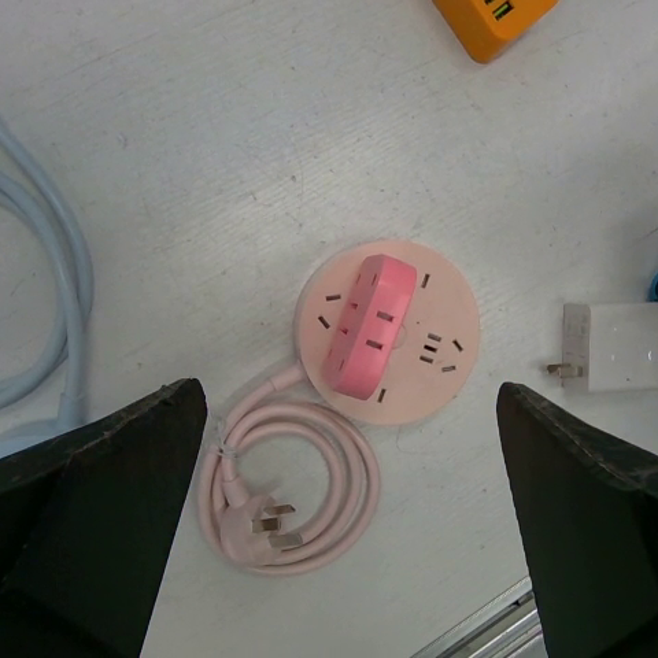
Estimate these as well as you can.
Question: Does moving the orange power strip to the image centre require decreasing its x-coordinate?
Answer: Yes.

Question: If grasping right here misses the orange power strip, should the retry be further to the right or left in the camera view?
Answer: Right.

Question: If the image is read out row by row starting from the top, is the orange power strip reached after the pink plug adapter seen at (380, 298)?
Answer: No.

